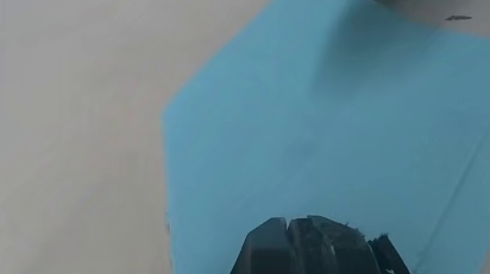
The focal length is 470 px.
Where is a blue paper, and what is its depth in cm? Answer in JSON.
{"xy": [370, 119], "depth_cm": 11.3}
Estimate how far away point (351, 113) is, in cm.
11.5
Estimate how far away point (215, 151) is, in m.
0.11
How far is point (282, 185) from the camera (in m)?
0.11
